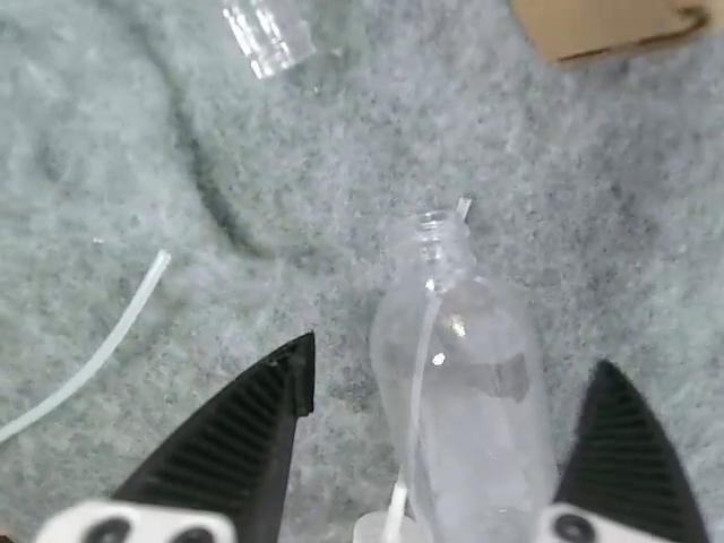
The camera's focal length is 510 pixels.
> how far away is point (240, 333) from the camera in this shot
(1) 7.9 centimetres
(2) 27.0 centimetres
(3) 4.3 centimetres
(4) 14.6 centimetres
4
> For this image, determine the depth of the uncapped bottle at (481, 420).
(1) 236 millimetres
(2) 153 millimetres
2
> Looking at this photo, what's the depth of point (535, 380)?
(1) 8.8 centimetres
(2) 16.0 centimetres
2
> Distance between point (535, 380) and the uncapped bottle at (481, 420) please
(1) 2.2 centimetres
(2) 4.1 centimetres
1
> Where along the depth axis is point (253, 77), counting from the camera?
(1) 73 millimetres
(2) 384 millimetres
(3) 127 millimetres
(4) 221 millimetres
3
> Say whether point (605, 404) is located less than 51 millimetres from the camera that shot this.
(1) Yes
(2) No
2
